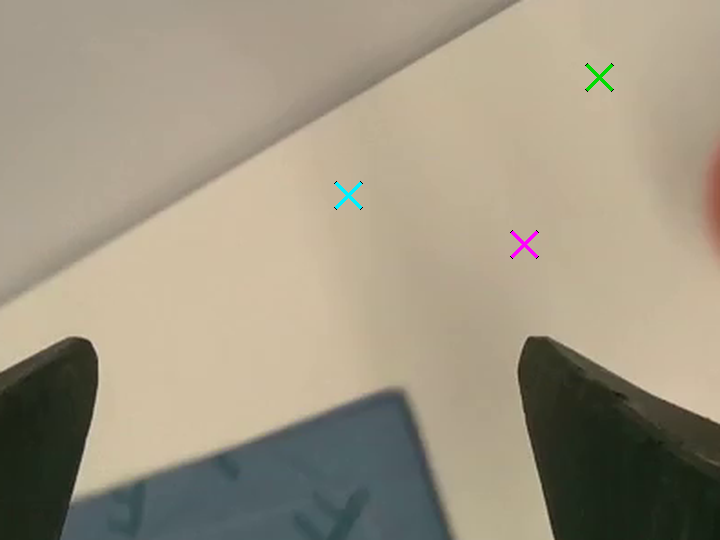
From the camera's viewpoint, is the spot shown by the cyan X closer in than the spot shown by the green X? no
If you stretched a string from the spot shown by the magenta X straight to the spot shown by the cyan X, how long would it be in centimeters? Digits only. 12.6
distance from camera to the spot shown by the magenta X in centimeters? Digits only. 42.0
